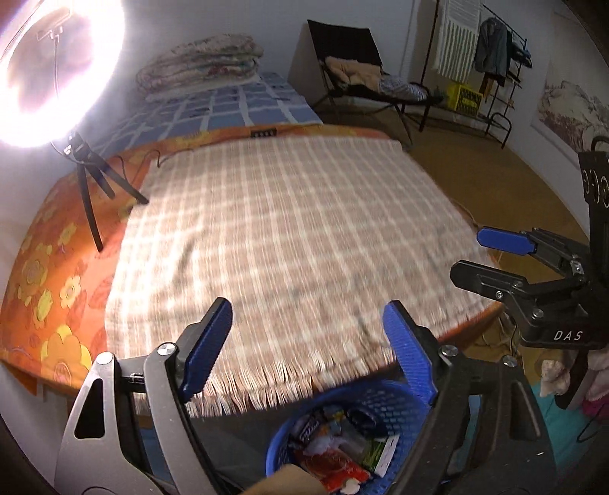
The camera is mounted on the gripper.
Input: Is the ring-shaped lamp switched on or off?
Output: Switched on
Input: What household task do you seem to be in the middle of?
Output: Spreading or folding a blanket
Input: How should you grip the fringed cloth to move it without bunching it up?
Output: Pinch it gently by two corners and keep it taut as you move it.
Input: Which is nearest the camera out of the beige plaid blanket at pixel (289, 236) and the black chair at pixel (346, 44)?
Output: the beige plaid blanket
